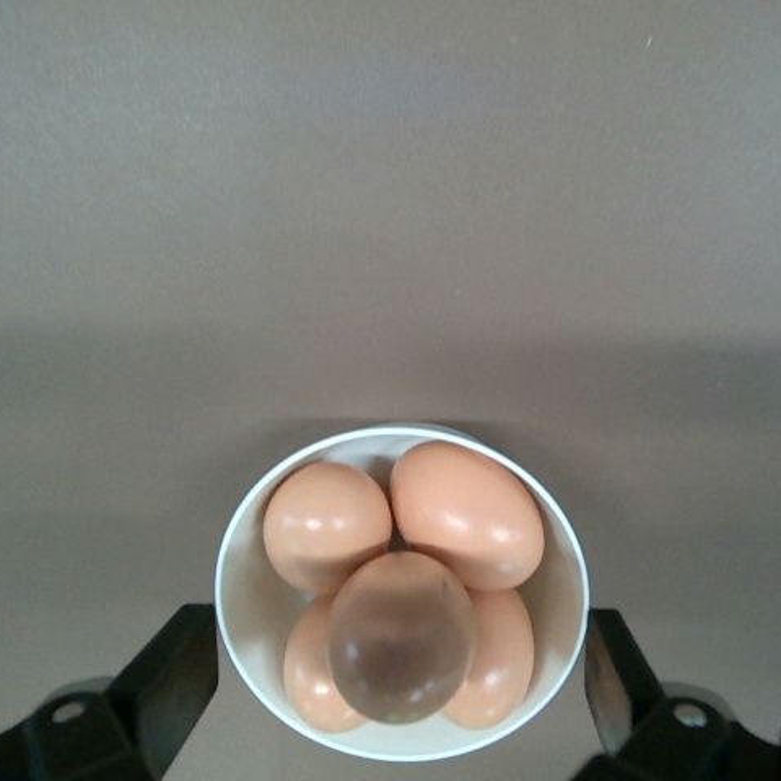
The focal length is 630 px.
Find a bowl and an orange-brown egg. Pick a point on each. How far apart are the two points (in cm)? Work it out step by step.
Bowl: pixel (257, 606), depth ≈ 20.9 cm
Orange-brown egg: pixel (493, 690), depth ≈ 19.7 cm
Difference across the image ≈ 8.1 cm
Depth difference = 20.9 − 19.7 = 1.2 cm
Total distance = √(difference across the image² + depth difference²) = √(8.1² + 1.2²) = 8.2 cm
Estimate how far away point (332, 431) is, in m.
0.23
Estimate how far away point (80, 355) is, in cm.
22.7
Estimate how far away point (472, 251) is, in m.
0.22
